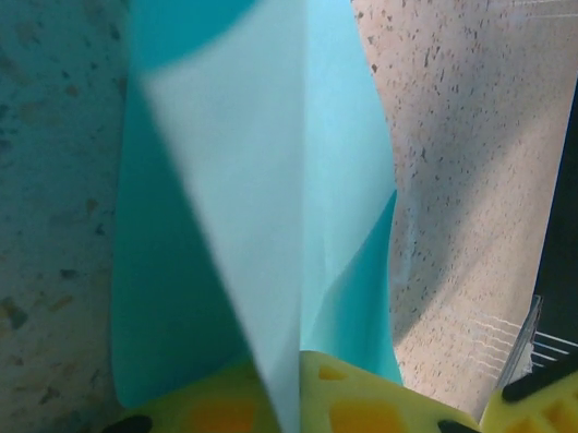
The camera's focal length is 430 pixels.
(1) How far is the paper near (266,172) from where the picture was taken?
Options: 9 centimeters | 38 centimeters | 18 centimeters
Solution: 9 centimeters
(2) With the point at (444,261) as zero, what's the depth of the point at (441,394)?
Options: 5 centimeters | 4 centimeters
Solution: 5 centimeters
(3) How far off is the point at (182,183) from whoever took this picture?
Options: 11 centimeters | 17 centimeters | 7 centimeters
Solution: 7 centimeters
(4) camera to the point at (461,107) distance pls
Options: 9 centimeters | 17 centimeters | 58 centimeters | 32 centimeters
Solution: 17 centimeters
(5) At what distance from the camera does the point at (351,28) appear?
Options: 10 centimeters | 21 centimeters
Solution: 10 centimeters
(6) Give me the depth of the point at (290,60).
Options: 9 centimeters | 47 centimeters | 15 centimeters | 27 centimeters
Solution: 9 centimeters
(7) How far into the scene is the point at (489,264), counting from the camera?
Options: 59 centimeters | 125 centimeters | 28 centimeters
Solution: 28 centimeters
